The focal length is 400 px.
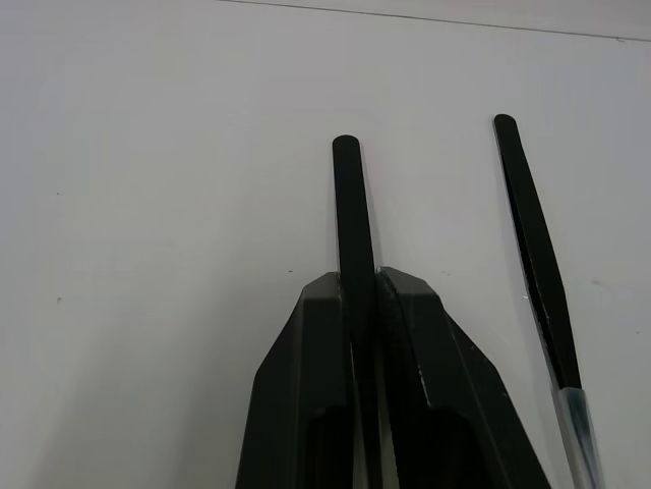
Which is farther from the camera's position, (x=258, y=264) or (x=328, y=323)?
(x=258, y=264)

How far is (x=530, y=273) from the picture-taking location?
103 millimetres

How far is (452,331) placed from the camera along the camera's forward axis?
0.221 ft

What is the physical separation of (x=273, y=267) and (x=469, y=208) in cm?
5.9

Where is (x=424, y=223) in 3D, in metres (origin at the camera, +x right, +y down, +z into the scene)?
(0.028, -0.005, 0.112)

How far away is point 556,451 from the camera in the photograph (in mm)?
80

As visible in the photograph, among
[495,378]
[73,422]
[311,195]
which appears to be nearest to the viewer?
[495,378]

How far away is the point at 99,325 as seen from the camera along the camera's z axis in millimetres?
95

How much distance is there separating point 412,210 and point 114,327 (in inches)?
3.27

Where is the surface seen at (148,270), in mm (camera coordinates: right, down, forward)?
(-46, 7, 103)

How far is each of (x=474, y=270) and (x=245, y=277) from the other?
5.9 cm

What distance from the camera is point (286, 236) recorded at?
0.108m

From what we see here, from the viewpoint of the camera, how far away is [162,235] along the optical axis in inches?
4.24

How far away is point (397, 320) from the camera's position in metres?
0.072

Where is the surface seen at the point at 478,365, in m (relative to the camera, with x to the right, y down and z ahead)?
(0.025, 0.020, 0.064)

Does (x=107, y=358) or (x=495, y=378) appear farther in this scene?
(x=107, y=358)

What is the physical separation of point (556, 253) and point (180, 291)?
0.326 feet

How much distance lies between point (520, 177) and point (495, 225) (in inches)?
0.79

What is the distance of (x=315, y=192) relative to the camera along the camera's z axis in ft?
0.383

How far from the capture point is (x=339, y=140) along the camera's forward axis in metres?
0.126

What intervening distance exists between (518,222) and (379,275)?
0.159 feet

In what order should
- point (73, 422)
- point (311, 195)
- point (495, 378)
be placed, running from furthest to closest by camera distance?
point (311, 195)
point (73, 422)
point (495, 378)
